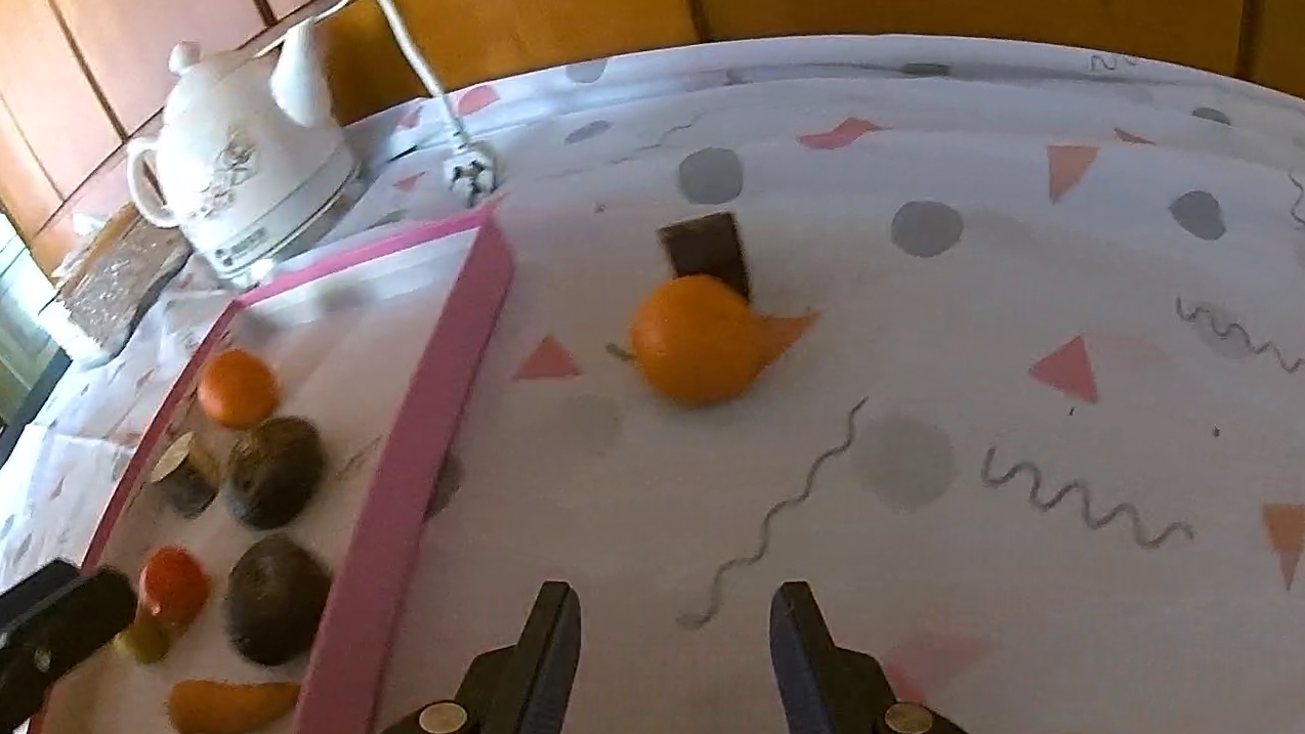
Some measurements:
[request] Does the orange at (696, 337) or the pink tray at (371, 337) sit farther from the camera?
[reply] The pink tray
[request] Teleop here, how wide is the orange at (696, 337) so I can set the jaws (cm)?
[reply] 4.1cm
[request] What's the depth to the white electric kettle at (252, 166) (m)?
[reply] 0.335m
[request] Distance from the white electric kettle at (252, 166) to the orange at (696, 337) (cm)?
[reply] 36.6cm
